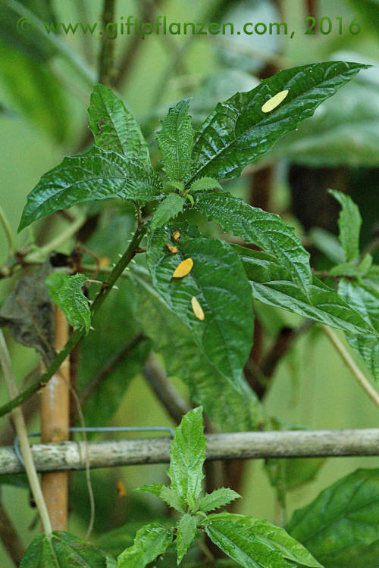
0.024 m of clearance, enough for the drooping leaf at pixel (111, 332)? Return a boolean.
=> False
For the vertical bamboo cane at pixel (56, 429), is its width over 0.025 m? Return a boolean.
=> False
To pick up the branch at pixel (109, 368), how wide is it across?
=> Looks like 0.006 m.
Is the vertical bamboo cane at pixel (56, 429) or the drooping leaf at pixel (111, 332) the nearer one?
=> The vertical bamboo cane is in front.
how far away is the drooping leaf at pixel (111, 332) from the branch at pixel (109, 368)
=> It comes to 0.024 m.
